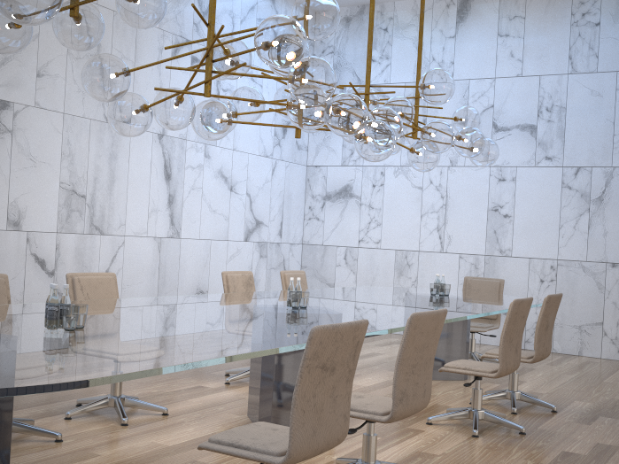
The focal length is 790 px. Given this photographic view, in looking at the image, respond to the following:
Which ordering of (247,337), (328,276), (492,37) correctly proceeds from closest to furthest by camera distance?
(247,337), (492,37), (328,276)

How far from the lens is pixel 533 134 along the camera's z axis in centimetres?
1074

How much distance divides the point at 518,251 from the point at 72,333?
817 cm

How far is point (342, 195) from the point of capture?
1220cm

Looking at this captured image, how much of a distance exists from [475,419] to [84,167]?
16.5 ft

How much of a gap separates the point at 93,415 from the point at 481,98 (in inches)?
297

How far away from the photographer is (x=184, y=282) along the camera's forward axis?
10.1m

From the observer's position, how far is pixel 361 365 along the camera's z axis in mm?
8515

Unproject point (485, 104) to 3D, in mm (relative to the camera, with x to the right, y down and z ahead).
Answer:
(2493, -1810, 11096)

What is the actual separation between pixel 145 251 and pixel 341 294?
10.1 ft

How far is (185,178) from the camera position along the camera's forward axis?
9.98 metres

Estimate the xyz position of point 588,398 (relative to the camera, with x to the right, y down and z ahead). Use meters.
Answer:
(2.59, 1.55, 7.27)

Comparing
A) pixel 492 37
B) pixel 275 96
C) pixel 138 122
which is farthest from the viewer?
pixel 492 37

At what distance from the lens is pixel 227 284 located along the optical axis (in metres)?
7.22

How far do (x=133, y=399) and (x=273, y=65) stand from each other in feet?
9.09

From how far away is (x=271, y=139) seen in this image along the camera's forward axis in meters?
11.6

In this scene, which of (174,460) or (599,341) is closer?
(174,460)

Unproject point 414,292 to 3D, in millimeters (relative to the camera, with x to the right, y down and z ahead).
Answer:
(1113, 641, 8276)

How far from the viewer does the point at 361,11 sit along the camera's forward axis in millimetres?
12149

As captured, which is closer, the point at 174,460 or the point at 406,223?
the point at 174,460

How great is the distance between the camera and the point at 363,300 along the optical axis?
673 cm

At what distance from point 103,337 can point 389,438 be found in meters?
2.52

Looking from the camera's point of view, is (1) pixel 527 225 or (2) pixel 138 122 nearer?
(2) pixel 138 122
